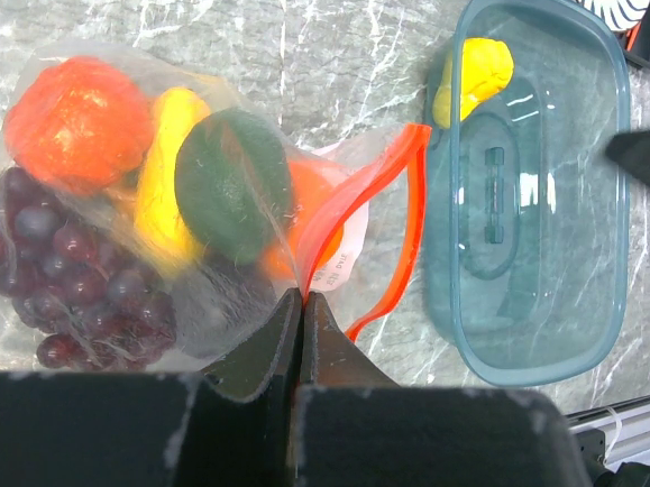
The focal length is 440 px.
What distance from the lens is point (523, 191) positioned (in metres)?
0.507

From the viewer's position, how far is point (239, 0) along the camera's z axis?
35.3 cm

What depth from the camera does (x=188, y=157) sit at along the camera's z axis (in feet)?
0.832

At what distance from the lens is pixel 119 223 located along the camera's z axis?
0.864ft

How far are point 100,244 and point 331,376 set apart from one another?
22.6cm

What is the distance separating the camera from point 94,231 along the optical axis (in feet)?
0.847

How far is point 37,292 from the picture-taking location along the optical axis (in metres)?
0.254

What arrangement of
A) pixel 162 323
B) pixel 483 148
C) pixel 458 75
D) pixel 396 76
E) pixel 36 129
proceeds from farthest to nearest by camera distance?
pixel 483 148 > pixel 396 76 > pixel 458 75 > pixel 162 323 > pixel 36 129

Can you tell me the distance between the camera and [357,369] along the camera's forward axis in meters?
0.083

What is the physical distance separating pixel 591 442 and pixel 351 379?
63.3 centimetres

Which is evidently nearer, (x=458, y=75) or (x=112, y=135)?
(x=112, y=135)

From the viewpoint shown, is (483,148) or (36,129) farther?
(483,148)

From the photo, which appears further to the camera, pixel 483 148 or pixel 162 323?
pixel 483 148

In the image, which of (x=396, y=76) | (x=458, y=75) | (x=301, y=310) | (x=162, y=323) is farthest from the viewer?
(x=396, y=76)

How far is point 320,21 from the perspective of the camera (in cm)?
38.6

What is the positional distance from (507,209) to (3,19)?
477 mm

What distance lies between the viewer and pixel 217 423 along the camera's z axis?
0.042m

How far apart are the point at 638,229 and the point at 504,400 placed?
2.386 feet

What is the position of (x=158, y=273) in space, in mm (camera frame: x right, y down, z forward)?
(-100, 18, 264)

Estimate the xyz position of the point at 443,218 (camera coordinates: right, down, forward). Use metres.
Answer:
(0.116, -0.024, 0.427)

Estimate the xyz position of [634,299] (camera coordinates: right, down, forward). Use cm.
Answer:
(44.0, 7.9, 61.7)

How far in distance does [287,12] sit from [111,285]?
26.6cm

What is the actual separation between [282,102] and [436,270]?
0.727ft
